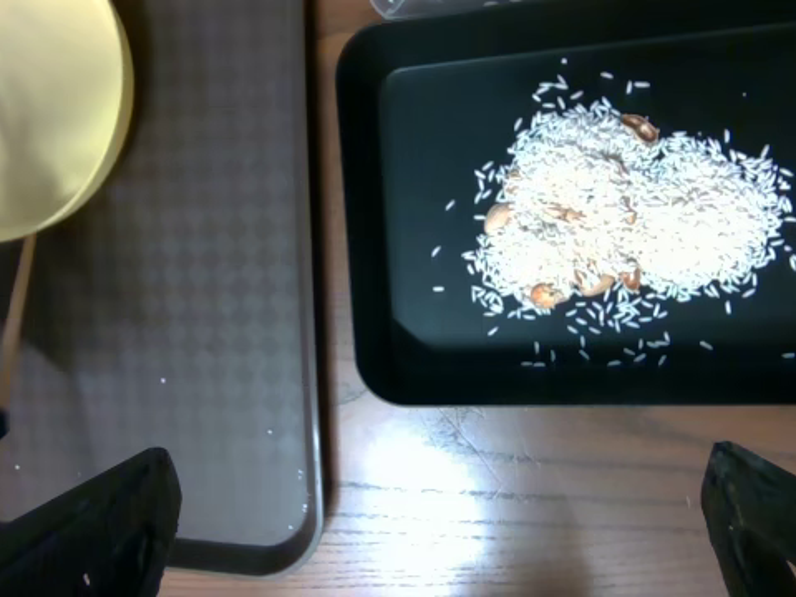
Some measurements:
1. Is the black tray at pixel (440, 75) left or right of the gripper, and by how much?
Right: 0.4 cm.
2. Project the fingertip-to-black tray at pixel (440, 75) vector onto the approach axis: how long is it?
23.7 cm.
